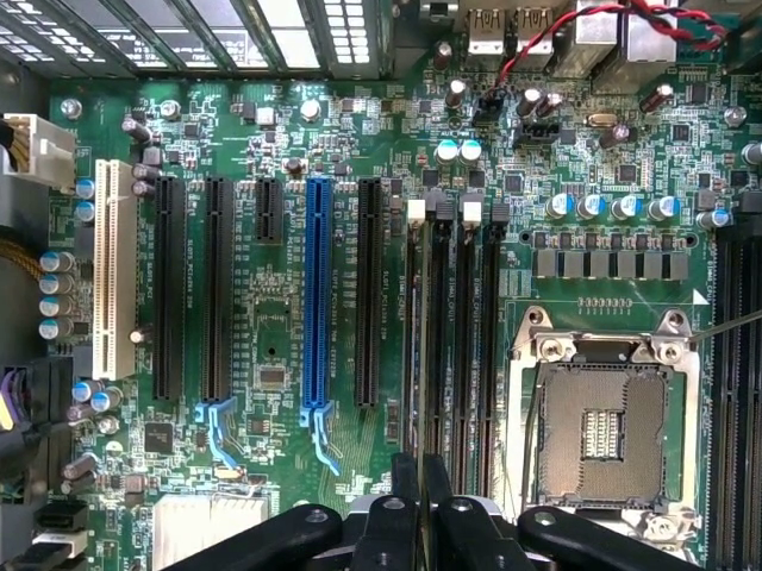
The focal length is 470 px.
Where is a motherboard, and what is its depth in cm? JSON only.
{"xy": [361, 273], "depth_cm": 18.8}
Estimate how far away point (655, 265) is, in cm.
18.2
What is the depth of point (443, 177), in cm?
19.1
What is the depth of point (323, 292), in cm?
18.8
